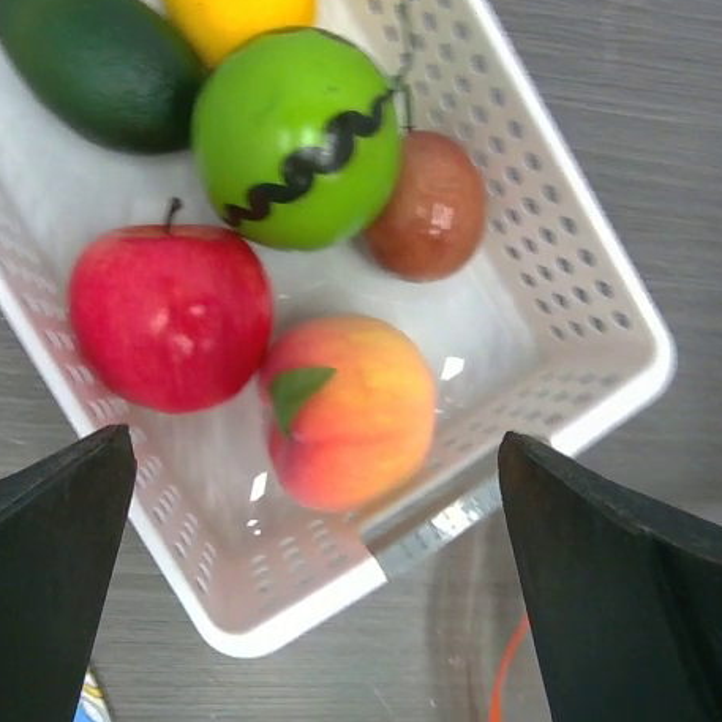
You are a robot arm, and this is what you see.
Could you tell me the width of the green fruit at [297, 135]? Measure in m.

0.080 meters

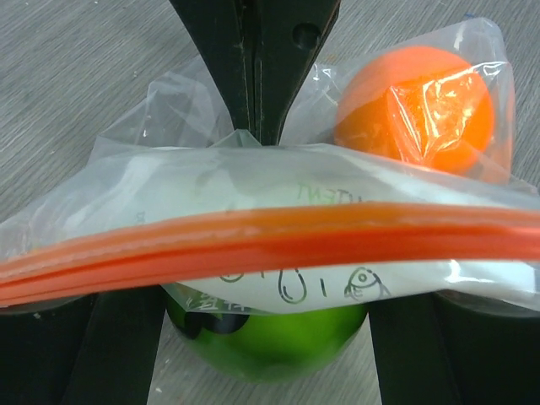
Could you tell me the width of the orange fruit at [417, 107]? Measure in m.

0.073 meters

